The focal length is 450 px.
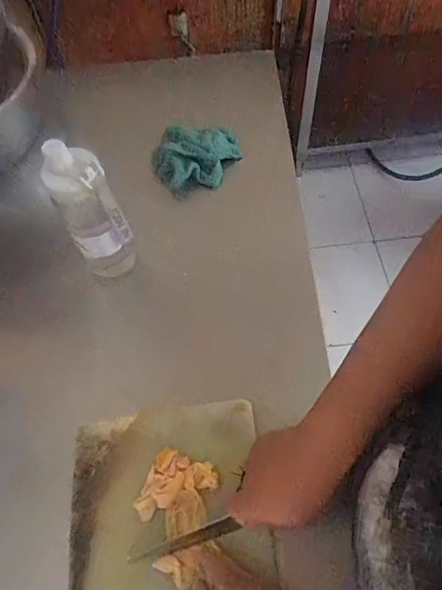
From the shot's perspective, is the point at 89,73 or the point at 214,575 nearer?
the point at 214,575

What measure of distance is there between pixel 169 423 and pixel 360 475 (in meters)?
0.25

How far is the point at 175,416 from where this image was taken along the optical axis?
0.57m

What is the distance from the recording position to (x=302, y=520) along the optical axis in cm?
43.7

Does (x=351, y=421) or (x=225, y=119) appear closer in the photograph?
(x=351, y=421)

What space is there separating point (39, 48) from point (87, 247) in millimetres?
480

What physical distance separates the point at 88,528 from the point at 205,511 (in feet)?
0.46

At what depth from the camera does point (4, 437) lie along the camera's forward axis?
822 mm

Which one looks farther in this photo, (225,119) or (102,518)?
(225,119)

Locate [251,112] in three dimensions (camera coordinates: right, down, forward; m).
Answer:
(0.087, -0.523, 1.275)

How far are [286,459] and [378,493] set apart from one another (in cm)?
10.2

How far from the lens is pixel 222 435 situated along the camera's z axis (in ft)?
1.81

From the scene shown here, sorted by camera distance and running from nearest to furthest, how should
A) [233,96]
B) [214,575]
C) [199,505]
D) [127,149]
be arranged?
[214,575]
[199,505]
[127,149]
[233,96]

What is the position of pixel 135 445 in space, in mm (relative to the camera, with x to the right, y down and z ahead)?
(-108, 189, 560)

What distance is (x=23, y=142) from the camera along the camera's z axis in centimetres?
87.0

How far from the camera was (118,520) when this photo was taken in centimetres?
53.1

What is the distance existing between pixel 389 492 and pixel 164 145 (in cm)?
61.7

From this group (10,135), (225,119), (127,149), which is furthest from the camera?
(225,119)

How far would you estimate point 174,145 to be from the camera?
2.489 ft

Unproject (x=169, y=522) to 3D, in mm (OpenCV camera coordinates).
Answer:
(-58, 257, 504)

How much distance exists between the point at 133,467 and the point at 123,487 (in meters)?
0.03

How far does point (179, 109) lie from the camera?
1.37 meters

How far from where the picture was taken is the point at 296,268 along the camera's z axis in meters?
0.71
